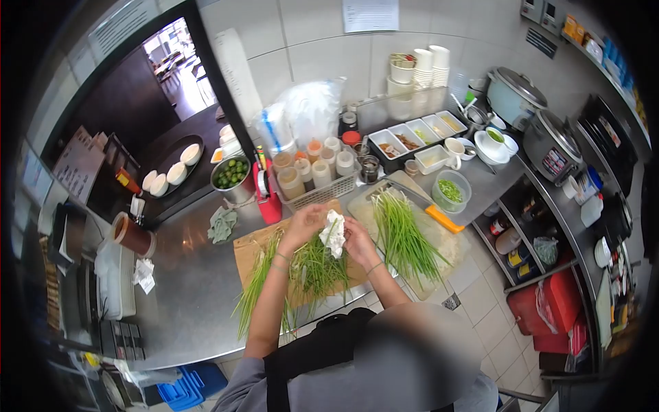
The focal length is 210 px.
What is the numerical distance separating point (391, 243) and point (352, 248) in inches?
5.84

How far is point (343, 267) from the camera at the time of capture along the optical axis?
58.9 cm

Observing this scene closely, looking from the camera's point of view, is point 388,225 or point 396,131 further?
point 396,131

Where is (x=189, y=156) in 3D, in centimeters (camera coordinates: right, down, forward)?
(-65.3, -24.0, 75.2)

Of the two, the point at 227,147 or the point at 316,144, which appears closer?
the point at 316,144

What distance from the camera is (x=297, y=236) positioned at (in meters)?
0.430

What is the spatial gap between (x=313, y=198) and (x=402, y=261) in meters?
0.322

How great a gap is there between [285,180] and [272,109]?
0.220 m

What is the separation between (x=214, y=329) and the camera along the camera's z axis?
51.8cm

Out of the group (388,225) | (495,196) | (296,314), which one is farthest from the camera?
(495,196)

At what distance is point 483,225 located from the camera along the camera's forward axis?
135.9 cm

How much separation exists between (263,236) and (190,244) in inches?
12.81

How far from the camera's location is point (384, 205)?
0.646 meters

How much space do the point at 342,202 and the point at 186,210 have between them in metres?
0.646

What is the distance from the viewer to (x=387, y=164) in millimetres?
726

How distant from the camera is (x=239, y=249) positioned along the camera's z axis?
2.082 feet

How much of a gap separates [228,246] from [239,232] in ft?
0.205

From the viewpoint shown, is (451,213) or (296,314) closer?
(296,314)

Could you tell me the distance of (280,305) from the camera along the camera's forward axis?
38.8cm

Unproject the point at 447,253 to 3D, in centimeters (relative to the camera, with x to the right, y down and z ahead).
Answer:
(34.8, 13.7, 58.5)

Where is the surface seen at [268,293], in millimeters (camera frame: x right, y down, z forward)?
(-136, 168, 383)

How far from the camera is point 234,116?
1.904 ft

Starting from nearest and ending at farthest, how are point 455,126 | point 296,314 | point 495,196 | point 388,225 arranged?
point 296,314 → point 388,225 → point 495,196 → point 455,126
